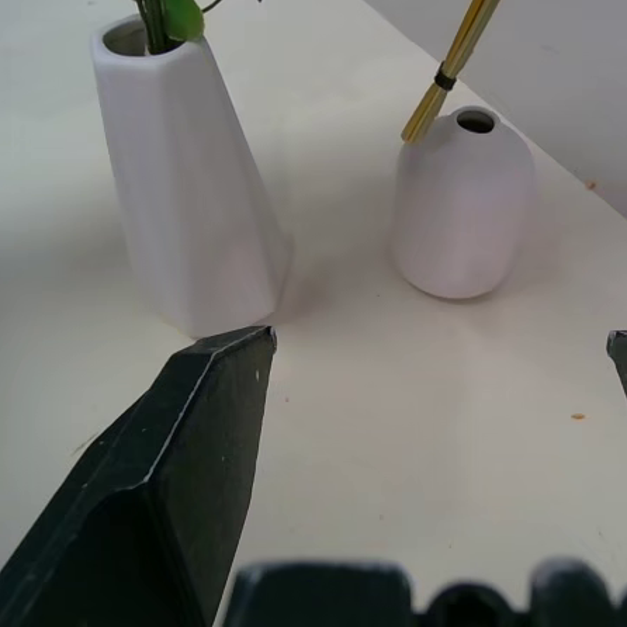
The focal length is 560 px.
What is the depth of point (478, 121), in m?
0.270
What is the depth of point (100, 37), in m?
0.205
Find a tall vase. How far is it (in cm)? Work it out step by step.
Pixel: (207, 241)
Opposite edges: (118, 200), (247, 148)
Span in pixels = sqrt((247 - 118)^2 + (200 - 148)^2) = 139 px
Physical span ≈ 5.9 cm
Distance = focal length * physical span / span in pixels = 560 * 5.9 / 139 = 23.8 cm
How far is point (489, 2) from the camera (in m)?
0.211
